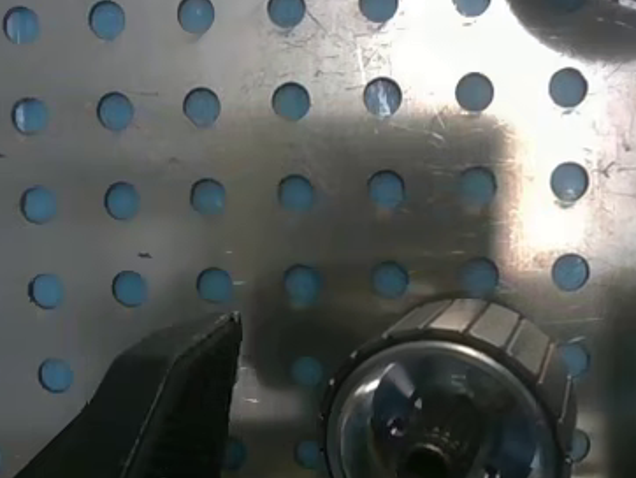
Question: Does the surface at (411, 412) or the surface at (41, 248) sit farther from the camera?
Answer: the surface at (41, 248)

Question: Distance of the surface at (354, 11) from the lens? No need to be exact.
Answer: about 4 inches

Question: Would you say the surface at (621, 398) lies more than 1.8 inches from where the camera is? (Y/N)
Answer: Y

